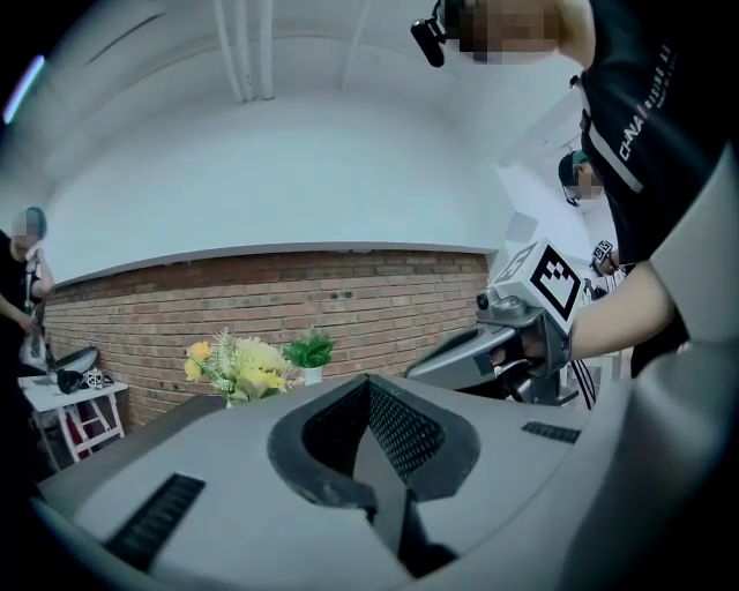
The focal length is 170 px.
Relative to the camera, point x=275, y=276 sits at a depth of thirty-one inches.
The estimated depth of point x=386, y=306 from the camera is thirty-six inches.
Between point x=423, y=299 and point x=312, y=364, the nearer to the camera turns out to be point x=312, y=364.
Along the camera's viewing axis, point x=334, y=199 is thirty-one inches out.
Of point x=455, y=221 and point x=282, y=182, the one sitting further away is point x=455, y=221.
